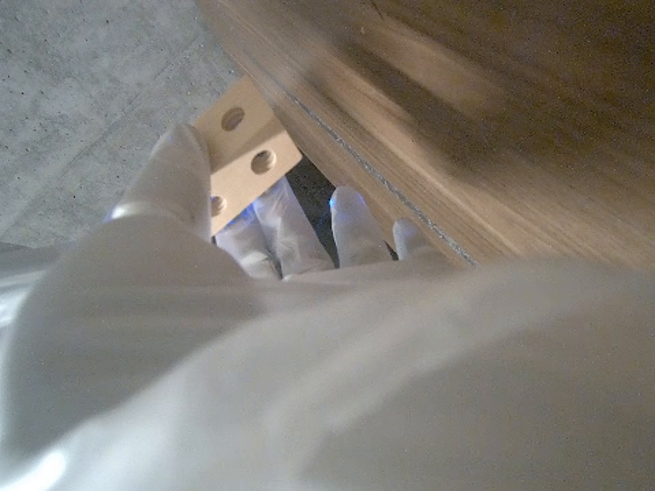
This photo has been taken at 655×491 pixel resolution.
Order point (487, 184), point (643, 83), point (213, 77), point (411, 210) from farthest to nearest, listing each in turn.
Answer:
point (213, 77)
point (411, 210)
point (487, 184)
point (643, 83)

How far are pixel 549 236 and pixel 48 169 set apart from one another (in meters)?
0.898

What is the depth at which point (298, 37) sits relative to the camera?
0.279 meters

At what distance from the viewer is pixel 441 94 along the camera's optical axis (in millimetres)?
169

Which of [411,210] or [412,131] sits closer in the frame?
[412,131]

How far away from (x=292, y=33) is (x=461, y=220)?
0.217 meters

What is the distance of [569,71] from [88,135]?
84.4cm

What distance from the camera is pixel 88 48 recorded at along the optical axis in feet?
1.860

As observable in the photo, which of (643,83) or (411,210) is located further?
(411,210)

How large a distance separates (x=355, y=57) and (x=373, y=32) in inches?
1.46

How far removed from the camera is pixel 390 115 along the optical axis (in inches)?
9.15

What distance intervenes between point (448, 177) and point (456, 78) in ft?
0.266

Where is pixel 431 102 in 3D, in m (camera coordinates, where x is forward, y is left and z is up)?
(0.180, -0.059, 0.075)

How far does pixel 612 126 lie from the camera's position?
10.7cm

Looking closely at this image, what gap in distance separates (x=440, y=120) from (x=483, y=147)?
3.1 centimetres

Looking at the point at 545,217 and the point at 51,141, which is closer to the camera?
the point at 545,217

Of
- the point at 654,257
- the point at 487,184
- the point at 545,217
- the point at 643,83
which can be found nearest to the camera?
the point at 643,83

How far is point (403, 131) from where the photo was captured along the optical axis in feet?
0.760

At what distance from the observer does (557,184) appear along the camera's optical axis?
0.143 m

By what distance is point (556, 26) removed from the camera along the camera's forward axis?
101 mm

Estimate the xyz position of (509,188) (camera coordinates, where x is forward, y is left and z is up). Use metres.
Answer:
(0.174, -0.099, 0.028)

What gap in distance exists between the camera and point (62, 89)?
57.9 cm

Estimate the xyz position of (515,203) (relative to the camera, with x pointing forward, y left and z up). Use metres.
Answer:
(0.179, -0.106, 0.021)
